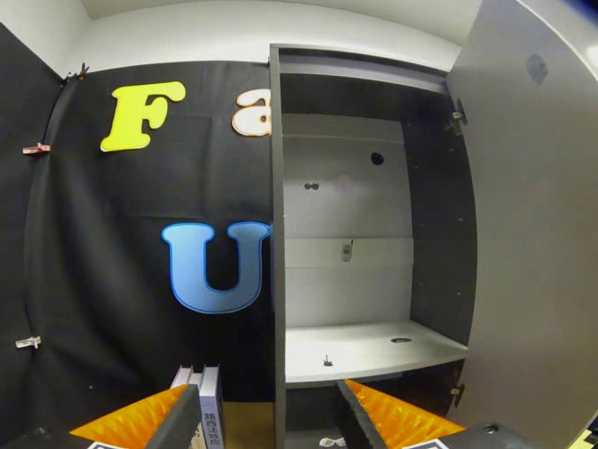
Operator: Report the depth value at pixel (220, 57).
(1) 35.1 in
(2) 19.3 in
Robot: 1
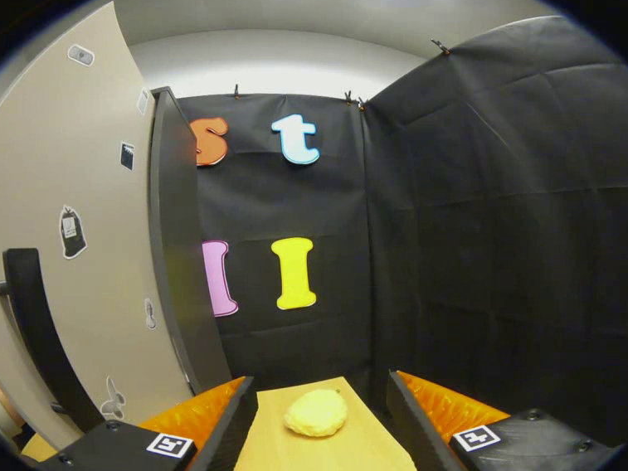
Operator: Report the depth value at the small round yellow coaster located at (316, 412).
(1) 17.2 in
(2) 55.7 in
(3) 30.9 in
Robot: 1
